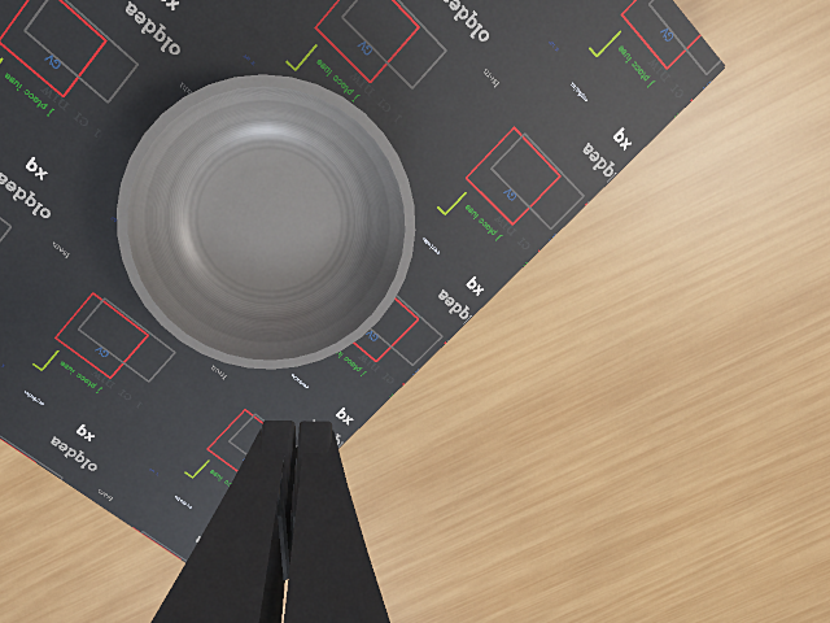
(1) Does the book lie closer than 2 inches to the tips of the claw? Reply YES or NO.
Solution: NO.
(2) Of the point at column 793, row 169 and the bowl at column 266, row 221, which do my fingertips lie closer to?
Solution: Nearer: the bowl
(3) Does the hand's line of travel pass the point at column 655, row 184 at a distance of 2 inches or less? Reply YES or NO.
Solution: NO.
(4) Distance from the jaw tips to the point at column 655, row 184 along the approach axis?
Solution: The point at column 655, row 184 is 5.2 inches ahead.
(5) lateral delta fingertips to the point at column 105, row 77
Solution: From here, 2.5 inches left.
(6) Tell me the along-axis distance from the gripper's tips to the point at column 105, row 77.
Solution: 4.2 inches or so.
